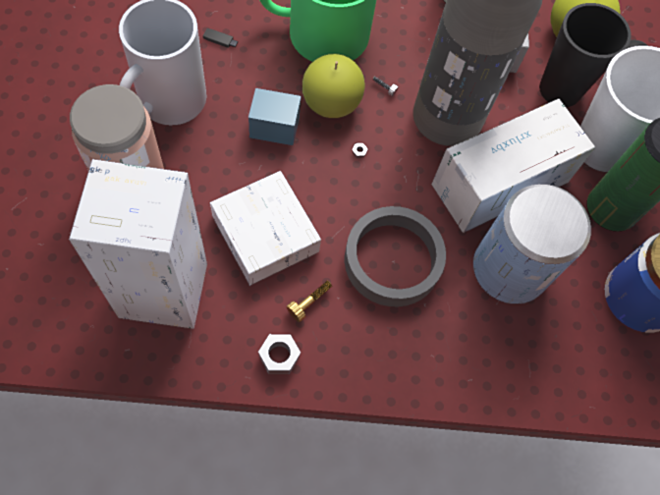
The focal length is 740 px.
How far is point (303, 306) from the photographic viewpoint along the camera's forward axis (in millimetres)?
678

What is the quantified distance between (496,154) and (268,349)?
276mm

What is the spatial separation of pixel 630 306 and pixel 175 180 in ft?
1.392

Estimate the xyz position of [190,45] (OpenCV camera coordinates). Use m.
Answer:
(-0.128, -0.184, 0.668)

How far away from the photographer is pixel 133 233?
51.3cm

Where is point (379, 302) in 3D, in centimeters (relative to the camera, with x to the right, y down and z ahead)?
(4.7, 5.2, 69.5)

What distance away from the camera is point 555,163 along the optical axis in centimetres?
69.0

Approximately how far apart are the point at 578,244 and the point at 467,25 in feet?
0.669

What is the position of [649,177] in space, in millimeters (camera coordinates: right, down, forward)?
(278, -61, 649)

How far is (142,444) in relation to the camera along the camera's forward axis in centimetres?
122.1

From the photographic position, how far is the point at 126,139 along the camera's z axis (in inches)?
23.87

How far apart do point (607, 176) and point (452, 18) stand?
0.221m

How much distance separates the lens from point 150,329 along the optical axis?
67.2 centimetres

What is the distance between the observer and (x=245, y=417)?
49.26 inches

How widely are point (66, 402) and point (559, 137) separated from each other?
93.0 centimetres

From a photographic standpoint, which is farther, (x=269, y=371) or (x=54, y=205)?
(x=54, y=205)

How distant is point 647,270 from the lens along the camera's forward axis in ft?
2.095

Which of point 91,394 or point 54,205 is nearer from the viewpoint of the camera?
point 91,394

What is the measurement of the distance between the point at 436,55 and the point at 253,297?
0.920 feet

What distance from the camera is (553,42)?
0.836 metres
